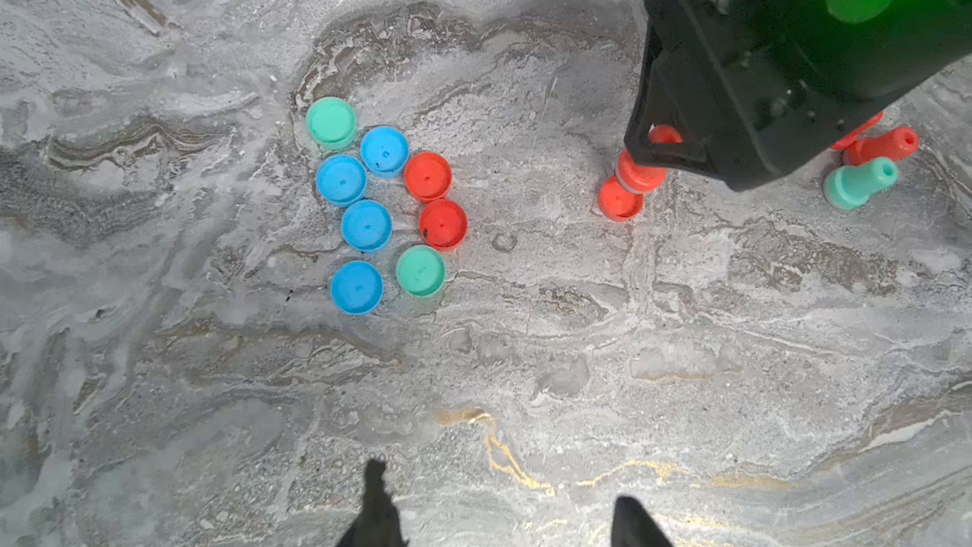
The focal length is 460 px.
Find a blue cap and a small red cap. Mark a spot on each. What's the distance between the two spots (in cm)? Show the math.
Blue cap: at (358, 280), depth ~ 23.9 cm
Small red cap: at (444, 223), depth ~ 25.4 cm
Offset in the image plane ~ 5.1 cm
Depth offset = 25.4 - 23.9 = 1.5 cm
Straight-line distance = sqrt(offset in the image plane**2 + depth offset**2) = sqrt(5.1**2 + 1.5**2) = 5.3 cm
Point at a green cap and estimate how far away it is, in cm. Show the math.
Pixel: (330, 120)
Edge pixels: (331, 96), (331, 149)
Apparent size = 149 - 96 = 53 px
Actual size ~ 2.8 cm
Depth = focal length * actual size / apparent size = 460 * 2.8 / 53 = 24.3 cm
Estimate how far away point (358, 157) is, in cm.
25.9
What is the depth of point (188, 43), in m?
0.256
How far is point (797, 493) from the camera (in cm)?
26.0
